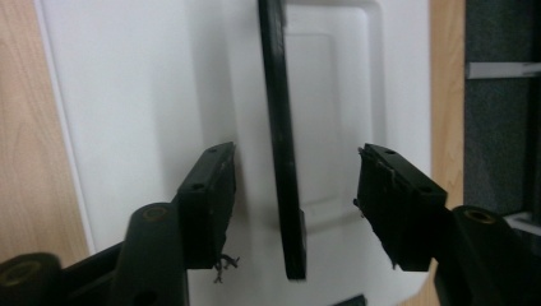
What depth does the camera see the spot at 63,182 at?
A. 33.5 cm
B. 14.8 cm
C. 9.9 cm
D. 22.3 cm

D.

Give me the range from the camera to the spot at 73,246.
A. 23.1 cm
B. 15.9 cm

A.

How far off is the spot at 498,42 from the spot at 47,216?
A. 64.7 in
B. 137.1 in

A.

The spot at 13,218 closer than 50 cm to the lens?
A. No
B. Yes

B.

